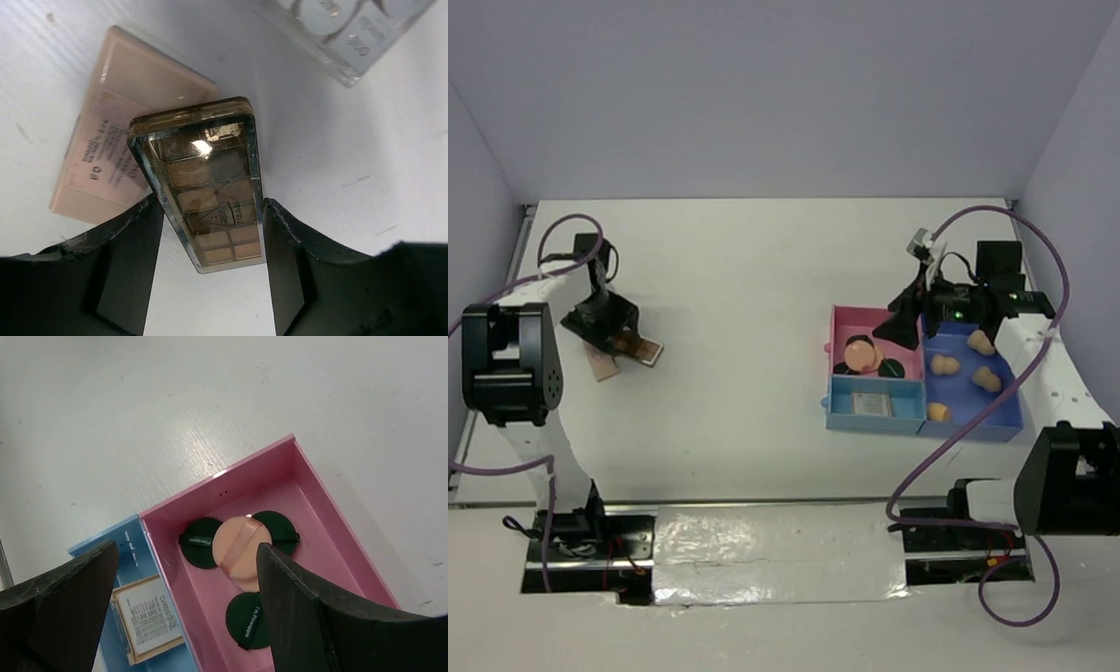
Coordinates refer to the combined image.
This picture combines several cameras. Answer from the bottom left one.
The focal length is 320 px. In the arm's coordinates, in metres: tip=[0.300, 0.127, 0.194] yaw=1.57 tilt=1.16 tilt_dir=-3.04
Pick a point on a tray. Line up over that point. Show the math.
Tray: pixel (311, 470)
Going straight down, the gripper lands at: (228, 573)
Error right in the picture ≈ 0.075 m
Error up in the picture ≈ 0.077 m
Picture right, in the arm's axes = (cos(yaw), sin(yaw)) = (cos(1.57), sin(1.57)) = (0.001, 1.000)
Picture up, in the arm's axes = (-sin(yaw), cos(yaw)) = (-1.000, 0.001)
Move = error right × picture right + error up × picture up = 0.075 × (0.001, 1.000) + 0.077 × (-1.000, 0.001) = (-0.077, 0.075) m
Target = tip + move = (0.300, 0.127) + (-0.077, 0.075) = (0.223, 0.202) m
Length of the move = √((-0.077)² + 0.075²) = 0.107 m
Lined up to begin with (within 0.02 m)? 0.107 ≥ 0.02, so no
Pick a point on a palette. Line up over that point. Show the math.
Palette: pixel (146, 617)
Going straight down, the gripper lands at: (228, 573)
Error right in the picture ≈ -0.077 m
Error up in the picture ≈ -0.040 m
Picture right, in the arm's axes = (cos(yaw), sin(yaw)) = (cos(1.57), sin(1.57)) = (0.001, 1.000)
Picture up, in the arm's axes = (-sin(yaw), cos(yaw)) = (-1.000, 0.001)
Move = error right × picture right + error up × picture up = -0.077 × (0.001, 1.000) + (-0.040) × (-1.000, 0.001) = (0.040, -0.077) m
Target = tip + move = (0.300, 0.127) + (0.040, -0.077) = (0.340, 0.050) m
Length of the move = √(0.040² + (-0.077)²) = 0.087 m
Lined up to begin with (within 0.02 m)? 0.087 ≥ 0.02, so no
